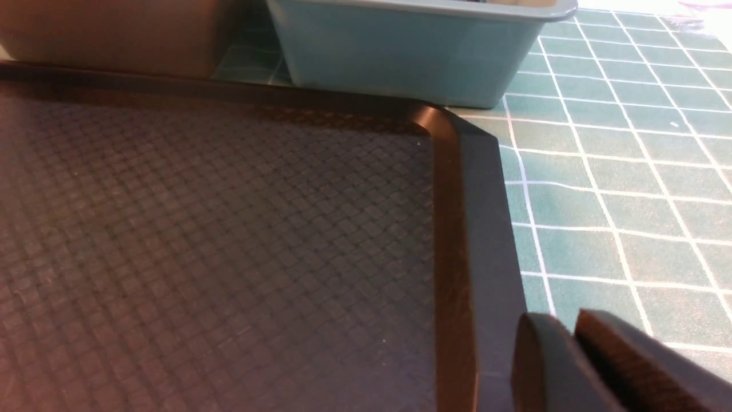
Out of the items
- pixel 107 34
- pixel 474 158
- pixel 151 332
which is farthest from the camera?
pixel 107 34

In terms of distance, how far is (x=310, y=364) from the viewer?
9.52 inches

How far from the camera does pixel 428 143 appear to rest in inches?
14.62

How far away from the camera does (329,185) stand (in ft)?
1.09

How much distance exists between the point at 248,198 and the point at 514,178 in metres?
0.18

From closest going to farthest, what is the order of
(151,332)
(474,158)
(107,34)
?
(151,332)
(474,158)
(107,34)

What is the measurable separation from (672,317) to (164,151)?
0.32 m

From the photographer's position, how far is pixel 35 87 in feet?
1.31

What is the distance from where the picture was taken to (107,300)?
262 millimetres

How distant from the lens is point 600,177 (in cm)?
35.9

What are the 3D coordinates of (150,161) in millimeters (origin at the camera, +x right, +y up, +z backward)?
(-148, 36, -342)

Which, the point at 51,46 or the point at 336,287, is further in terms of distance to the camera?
the point at 51,46

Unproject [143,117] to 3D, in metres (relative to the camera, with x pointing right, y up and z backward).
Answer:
(-0.169, 0.071, -0.378)

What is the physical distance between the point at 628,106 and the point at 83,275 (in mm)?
410

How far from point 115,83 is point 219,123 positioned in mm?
94

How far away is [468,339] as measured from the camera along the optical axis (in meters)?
0.23

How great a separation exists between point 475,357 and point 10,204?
280 mm

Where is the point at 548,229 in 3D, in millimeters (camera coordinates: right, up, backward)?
(105, -8, -319)

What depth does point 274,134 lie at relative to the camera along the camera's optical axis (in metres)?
0.37

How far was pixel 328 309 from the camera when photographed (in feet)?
0.87

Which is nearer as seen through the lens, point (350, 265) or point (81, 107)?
point (350, 265)

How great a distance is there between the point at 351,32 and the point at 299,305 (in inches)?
7.83

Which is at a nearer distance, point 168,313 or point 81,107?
point 168,313
